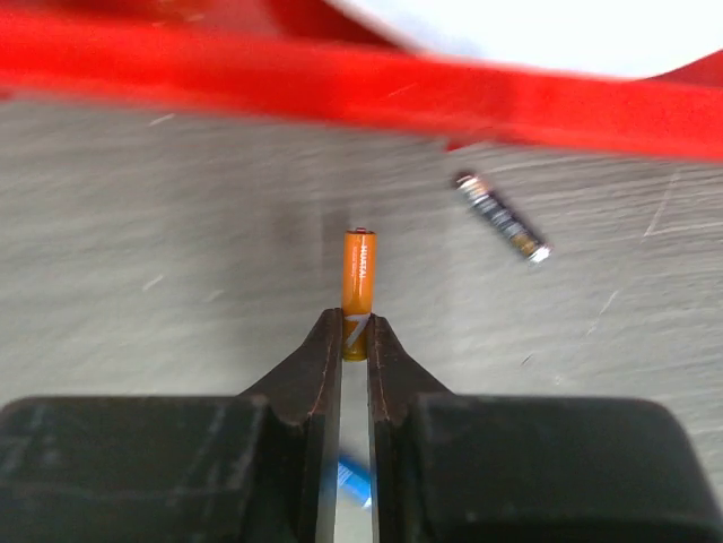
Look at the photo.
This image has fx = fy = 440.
Which is further off, the spot at (575, 135) or the spot at (150, 186)? Tell me briefly. Answer: Looks like the spot at (150, 186).
Seen from the camera, which is farther off, the spot at (469, 350) or the spot at (278, 406)? Tell me briefly. Answer: That would be the spot at (469, 350).
Would you say the spot at (667, 192) lies more than 10 cm from where the camera is? Write 1 for yes and 0 for no. Answer: 1
Let me check the distance from the spot at (575, 135) to the spot at (150, 186). Measure in cm. Tell me briefly. Answer: Just about 13.7 cm.
Which has the larger distance to the camera, the spot at (162, 360) or the spot at (560, 35)? Tell me briefly. Answer: It would be the spot at (162, 360).
